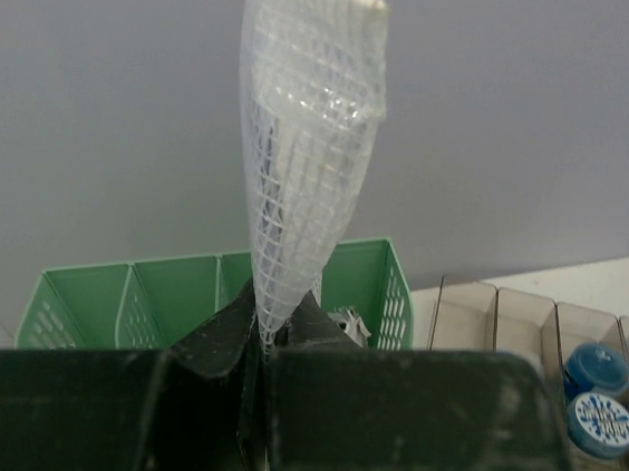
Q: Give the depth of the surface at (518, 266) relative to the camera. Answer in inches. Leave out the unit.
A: 29.3
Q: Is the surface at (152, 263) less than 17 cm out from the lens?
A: no
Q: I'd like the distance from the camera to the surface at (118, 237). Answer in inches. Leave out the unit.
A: 20.9
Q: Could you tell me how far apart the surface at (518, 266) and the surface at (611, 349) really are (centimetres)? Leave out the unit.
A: 20.6
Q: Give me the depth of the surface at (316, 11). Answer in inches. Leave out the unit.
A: 3.2
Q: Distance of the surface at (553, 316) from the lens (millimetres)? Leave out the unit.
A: 618
